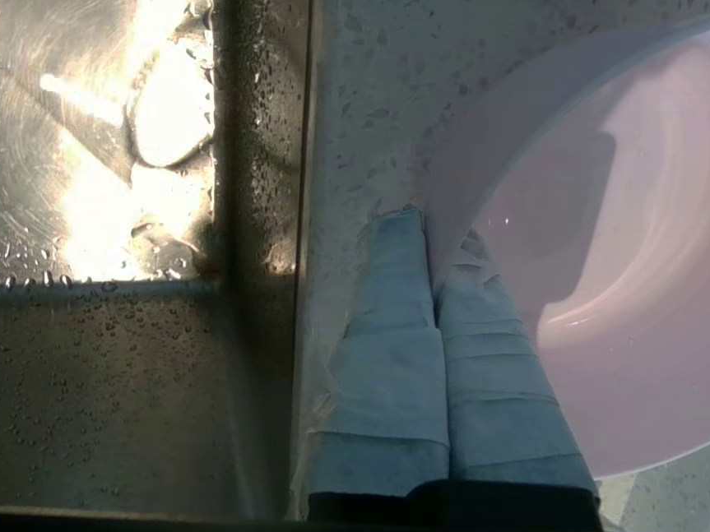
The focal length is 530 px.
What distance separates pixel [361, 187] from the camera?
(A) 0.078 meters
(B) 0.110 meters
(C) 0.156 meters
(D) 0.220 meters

(C) 0.156 meters

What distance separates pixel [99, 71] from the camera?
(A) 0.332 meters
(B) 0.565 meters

(A) 0.332 meters

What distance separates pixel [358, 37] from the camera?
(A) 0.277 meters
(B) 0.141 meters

(B) 0.141 meters

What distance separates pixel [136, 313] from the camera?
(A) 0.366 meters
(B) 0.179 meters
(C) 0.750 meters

(A) 0.366 meters

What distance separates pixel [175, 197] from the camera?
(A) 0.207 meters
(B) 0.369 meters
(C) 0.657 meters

(B) 0.369 meters

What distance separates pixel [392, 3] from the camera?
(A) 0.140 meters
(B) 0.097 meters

(A) 0.140 meters

